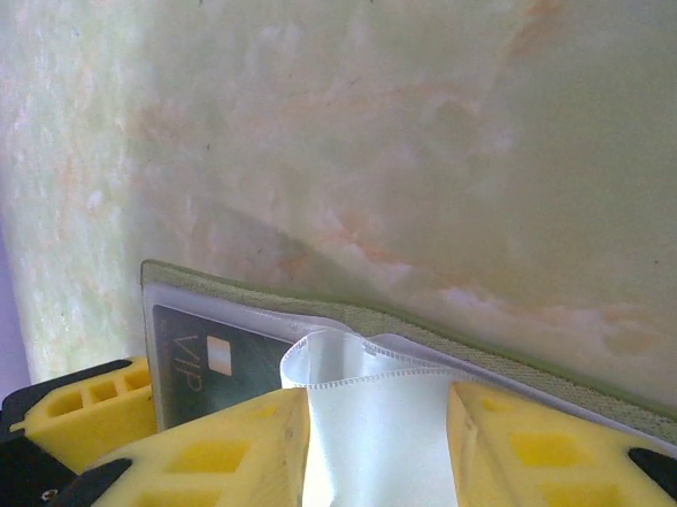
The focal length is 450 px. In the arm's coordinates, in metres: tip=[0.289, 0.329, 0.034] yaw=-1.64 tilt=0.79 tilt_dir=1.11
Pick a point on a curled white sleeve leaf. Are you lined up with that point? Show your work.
Curled white sleeve leaf: pixel (367, 415)
Going straight down, the gripper lands at: (387, 401)
Offset right in the picture ≈ -0.005 m
Offset up in the picture ≈ -0.004 m
Picture right, in the arm's axes = (cos(yaw), sin(yaw)) = (cos(-1.64), sin(-1.64)) = (-0.069, -0.998)
Picture up, in the arm's axes = (-sin(yaw), cos(yaw)) = (0.998, -0.069)
Move = offset right × picture right + offset up × picture up = -0.005 × (-0.069, -0.998) + (-0.004) × (0.998, -0.069) = (-0.004, 0.005) m
Target = tip + move = (0.289, 0.329) + (-0.004, 0.005) = (0.285, 0.334) m
Length of the move = √((-0.004)² + 0.005²) = 0.006 m
Lined up (within 0.02 m)? 0.006 < 0.02, so yes
